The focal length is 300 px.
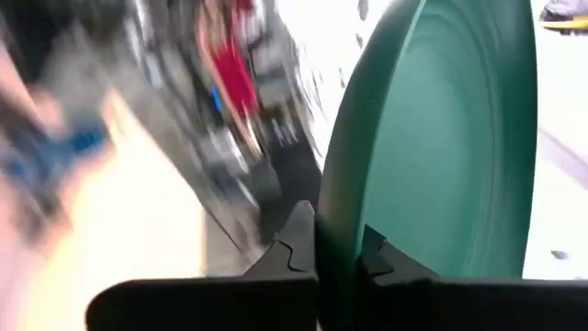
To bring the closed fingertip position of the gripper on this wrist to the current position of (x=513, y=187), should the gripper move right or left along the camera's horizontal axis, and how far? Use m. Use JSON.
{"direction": "right", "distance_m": 0.139}

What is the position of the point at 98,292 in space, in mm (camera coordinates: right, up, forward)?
(-503, -318, 745)

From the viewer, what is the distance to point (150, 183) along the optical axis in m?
1.168

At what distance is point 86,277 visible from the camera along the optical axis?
0.725 meters

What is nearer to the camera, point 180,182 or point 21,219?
point 21,219

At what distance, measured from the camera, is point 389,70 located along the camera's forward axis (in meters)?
0.076

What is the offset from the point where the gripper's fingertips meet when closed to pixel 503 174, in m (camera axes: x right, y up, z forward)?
(0.131, 0.014, 0.093)

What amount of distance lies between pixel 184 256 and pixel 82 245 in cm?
51.8

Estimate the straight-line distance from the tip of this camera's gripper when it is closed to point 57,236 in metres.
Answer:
0.823

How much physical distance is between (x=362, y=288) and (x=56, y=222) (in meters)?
0.867

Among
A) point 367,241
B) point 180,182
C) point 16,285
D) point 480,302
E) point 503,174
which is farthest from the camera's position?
point 180,182

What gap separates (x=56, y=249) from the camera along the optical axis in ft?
2.204

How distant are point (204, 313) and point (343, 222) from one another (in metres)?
0.044

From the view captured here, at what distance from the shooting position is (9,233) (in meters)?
0.586

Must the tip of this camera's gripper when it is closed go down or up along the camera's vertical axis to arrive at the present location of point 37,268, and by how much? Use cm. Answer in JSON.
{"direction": "down", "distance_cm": 19.2}

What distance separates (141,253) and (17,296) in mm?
408

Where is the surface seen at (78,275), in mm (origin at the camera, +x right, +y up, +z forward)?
(-524, -258, 704)

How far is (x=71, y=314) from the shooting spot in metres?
0.649

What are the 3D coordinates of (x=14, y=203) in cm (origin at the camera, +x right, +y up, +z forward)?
(-59.3, -7.6, 61.6)

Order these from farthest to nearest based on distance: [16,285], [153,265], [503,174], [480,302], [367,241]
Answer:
1. [153,265]
2. [16,285]
3. [503,174]
4. [367,241]
5. [480,302]

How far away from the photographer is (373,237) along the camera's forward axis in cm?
7.6

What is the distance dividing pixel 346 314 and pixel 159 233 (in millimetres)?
1183

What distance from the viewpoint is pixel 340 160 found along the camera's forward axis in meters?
0.077

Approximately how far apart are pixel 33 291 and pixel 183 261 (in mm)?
634

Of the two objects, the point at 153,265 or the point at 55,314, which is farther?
the point at 153,265

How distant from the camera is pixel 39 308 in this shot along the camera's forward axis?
1.943 feet

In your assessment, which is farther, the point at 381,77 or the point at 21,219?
the point at 21,219
